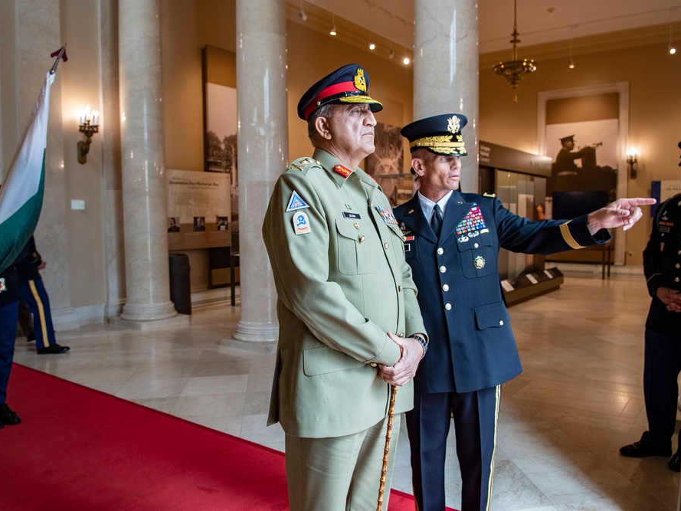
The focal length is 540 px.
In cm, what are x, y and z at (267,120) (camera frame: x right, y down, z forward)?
(-80, -149, 596)

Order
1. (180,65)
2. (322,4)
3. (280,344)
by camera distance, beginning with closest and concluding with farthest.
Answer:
(280,344), (180,65), (322,4)

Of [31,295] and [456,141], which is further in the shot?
[31,295]

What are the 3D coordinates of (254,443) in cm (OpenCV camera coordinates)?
(-56, 123, 352)

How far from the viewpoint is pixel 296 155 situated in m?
12.3

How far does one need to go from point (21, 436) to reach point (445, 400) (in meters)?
3.00

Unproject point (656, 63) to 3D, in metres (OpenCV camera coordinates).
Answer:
(8.11, -4.93, 13.76)

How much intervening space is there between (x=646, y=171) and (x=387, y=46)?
24.9ft

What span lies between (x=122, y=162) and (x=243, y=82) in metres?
2.49

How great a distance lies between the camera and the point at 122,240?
317 inches

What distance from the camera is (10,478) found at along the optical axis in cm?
303

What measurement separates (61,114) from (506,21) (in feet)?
34.2

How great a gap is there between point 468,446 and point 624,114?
14555mm

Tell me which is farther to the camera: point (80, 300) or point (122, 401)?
point (80, 300)

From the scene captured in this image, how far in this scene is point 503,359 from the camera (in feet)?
7.38

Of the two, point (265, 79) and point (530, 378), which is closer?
point (530, 378)

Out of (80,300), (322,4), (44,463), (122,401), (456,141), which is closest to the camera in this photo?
(456,141)

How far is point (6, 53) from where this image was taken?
660 centimetres

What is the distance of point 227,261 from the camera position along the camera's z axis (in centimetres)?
1070

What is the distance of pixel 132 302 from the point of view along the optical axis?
753 cm

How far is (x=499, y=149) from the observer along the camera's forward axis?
8963mm

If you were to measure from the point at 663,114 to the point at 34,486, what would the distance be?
606 inches

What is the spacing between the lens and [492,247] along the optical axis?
231 cm
